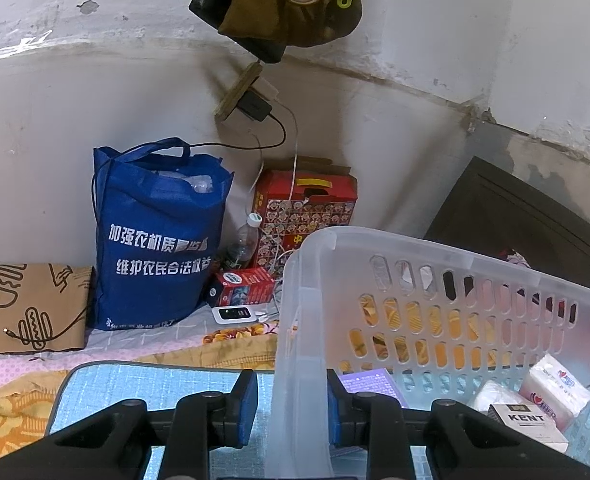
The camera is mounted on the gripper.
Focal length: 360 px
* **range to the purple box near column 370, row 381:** 19.4cm
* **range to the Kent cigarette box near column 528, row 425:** 15.7cm
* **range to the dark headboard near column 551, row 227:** 85.0cm
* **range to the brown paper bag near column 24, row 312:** 55.8cm
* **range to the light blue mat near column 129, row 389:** 21.5cm
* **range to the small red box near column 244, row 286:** 80.9cm
